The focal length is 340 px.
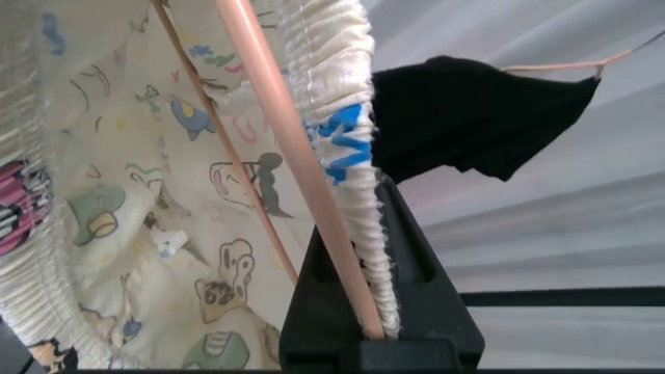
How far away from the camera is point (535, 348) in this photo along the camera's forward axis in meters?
1.10

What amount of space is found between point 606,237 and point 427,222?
22.34 inches

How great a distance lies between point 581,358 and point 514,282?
271 mm

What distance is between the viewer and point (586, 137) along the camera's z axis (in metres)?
0.91

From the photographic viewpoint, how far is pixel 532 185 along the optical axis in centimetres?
104.7

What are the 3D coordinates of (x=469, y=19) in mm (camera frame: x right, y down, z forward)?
(444, -551, 1084)

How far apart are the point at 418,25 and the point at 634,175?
81.4cm

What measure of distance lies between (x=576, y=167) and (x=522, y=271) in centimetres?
38.9

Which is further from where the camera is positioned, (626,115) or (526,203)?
(526,203)

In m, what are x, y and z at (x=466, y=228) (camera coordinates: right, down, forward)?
(0.494, 0.146, 1.246)

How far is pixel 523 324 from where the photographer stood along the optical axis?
44.29 inches

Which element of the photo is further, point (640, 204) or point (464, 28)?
point (464, 28)

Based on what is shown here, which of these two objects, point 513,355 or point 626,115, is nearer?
point 626,115

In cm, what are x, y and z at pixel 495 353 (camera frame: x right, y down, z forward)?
(57.9, 58.9, 119.0)

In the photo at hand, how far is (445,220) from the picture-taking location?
1.31 meters

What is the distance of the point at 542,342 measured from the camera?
1081mm

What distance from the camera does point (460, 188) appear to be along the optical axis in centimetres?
122.0

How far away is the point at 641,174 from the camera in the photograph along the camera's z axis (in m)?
0.85

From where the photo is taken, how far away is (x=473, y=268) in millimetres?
1254

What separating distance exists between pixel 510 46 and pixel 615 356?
0.95 metres

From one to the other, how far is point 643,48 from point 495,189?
0.51 metres
